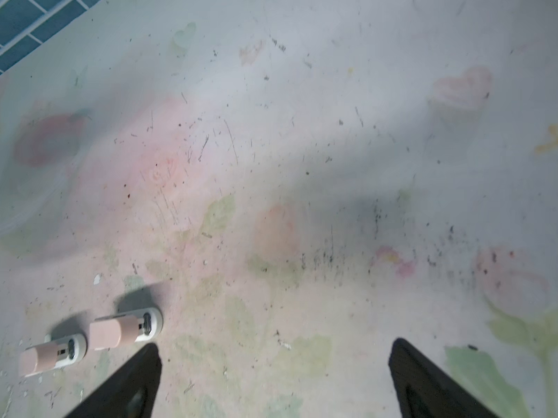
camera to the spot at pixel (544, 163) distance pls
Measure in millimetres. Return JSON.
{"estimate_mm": 158}
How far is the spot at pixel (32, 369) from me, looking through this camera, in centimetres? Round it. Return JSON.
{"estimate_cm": 21}
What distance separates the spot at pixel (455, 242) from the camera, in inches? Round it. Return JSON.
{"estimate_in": 6}
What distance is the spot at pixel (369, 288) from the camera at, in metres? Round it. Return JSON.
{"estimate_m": 0.17}
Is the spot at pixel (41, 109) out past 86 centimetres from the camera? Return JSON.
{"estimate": false}
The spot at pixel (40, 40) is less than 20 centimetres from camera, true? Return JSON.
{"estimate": false}
